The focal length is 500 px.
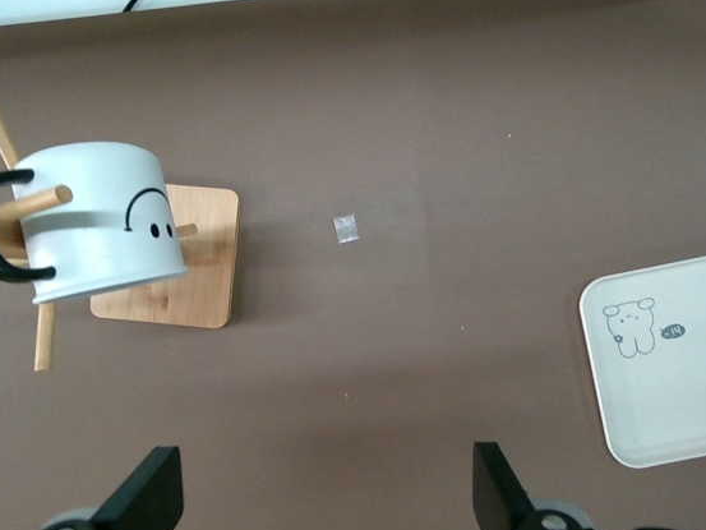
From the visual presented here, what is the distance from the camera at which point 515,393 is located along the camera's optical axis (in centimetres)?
56.0

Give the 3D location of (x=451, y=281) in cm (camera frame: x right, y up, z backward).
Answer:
(11.3, -1.9, -56.7)

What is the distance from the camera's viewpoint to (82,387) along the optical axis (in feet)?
1.912

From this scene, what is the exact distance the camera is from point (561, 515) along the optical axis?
0.105 metres

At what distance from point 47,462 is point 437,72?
0.647 m

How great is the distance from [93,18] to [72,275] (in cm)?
45.3

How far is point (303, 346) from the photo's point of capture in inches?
22.54

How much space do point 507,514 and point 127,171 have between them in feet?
0.940

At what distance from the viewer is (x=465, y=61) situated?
57.4 cm

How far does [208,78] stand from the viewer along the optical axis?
58.7cm

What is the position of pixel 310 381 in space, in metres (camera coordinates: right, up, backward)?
(-0.048, -0.134, -0.571)

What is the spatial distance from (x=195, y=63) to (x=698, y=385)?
2.270ft

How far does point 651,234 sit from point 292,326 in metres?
0.426

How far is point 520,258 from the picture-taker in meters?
0.565

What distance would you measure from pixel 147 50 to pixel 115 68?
4.4 cm

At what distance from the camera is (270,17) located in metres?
0.586

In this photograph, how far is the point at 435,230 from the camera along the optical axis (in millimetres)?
570

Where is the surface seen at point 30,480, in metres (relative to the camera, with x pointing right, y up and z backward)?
(-0.380, -0.254, -0.582)
